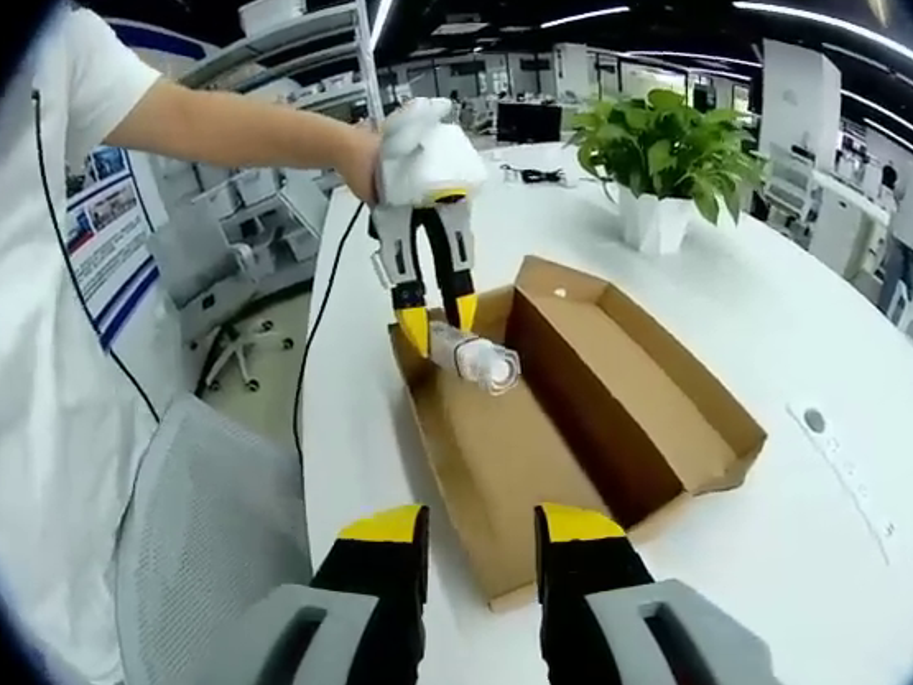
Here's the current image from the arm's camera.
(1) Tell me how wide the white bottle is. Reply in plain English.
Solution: A gripper closing on the white bottle needs an opening of about 0.030 m.
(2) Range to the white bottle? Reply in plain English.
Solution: The white bottle has a depth from the camera of 0.236 m.
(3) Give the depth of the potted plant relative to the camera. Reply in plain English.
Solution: Measured from the camera, the potted plant is 0.437 m away.
